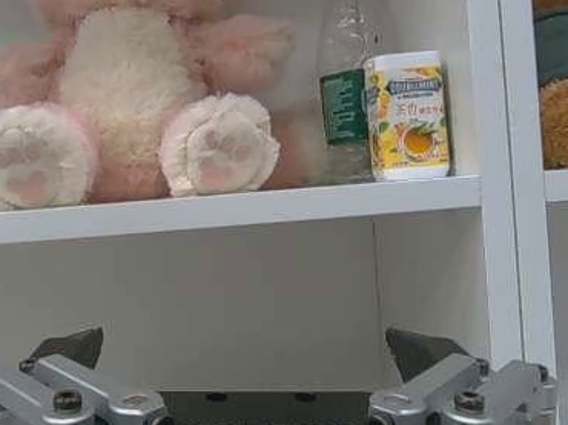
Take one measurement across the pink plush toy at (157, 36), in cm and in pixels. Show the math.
Actual size ≈ 21.3 cm
Edges: (6, 50), (286, 25)
Apparent size = √((286 − 6)² + (50 − 25)²) = 281 px
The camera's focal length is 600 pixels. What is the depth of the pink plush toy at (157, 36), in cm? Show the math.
Distance = focal length × actual size / apparent size = 600 × 21.3 / 281 = 45.5 cm
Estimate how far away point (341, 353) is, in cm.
58.3
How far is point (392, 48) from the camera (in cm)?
45.4
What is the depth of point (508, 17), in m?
0.340
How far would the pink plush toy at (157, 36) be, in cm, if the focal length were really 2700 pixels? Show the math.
Distance = focal length × actual size / apparent size = 2700 × 21.3 / 281 = 204.7 cm
